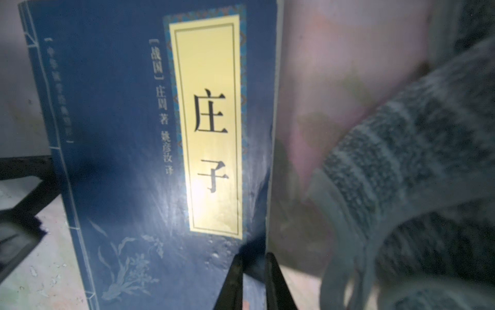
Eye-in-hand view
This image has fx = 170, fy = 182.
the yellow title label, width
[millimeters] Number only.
29
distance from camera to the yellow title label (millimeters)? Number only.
68
